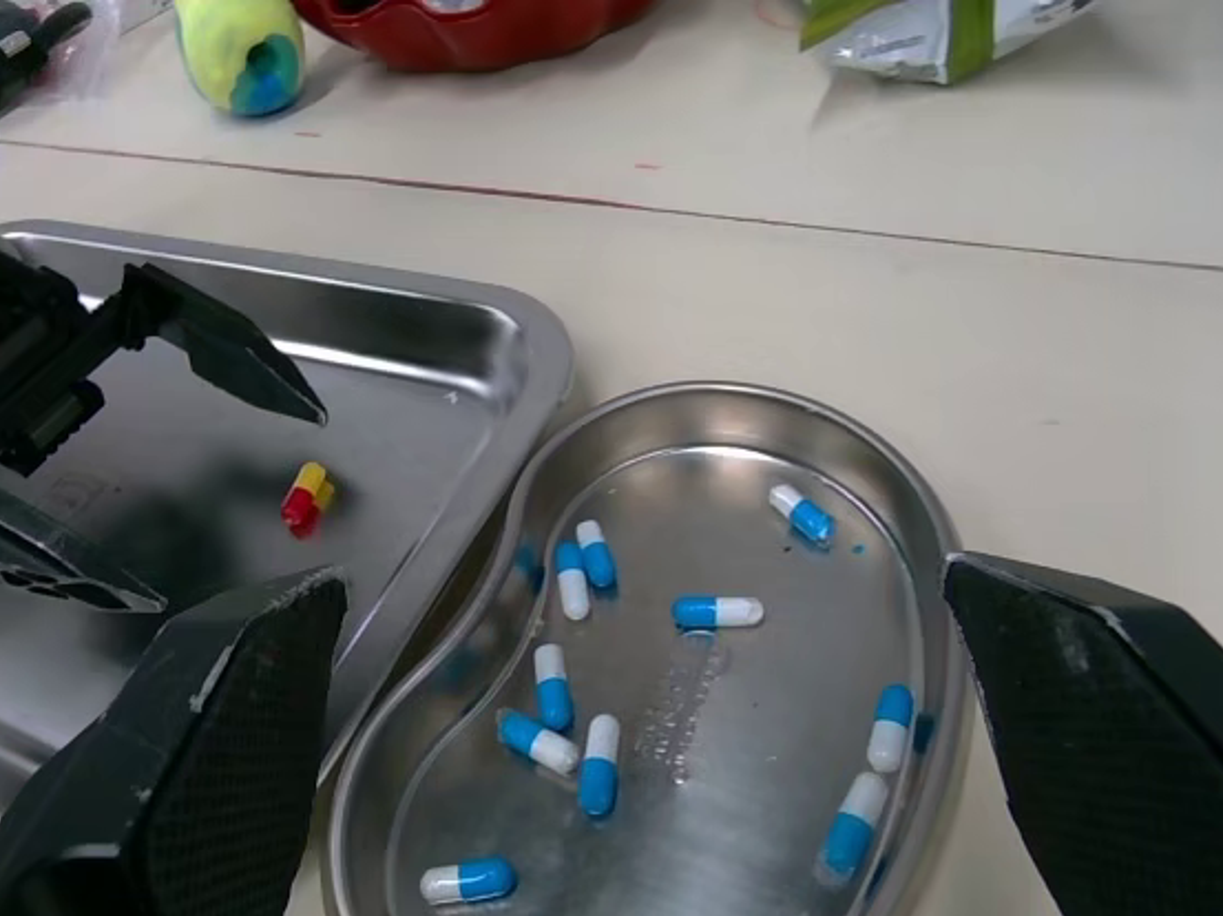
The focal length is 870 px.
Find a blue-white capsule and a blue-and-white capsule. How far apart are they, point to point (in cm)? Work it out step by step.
Blue-white capsule: at (600, 569), depth ≈ 22.1 cm
Blue-and-white capsule: at (852, 835), depth ≈ 17.0 cm
Gap across the image ≈ 7.0 cm
Depth gap = 22.1 - 17.0 = 5.1 cm
Total distance = √(gap across the image² + depth gap²) = √(7.0² + 5.1²) = 8.7 cm
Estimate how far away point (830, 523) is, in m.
0.219
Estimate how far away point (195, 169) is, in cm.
42.3
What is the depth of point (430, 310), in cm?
28.7
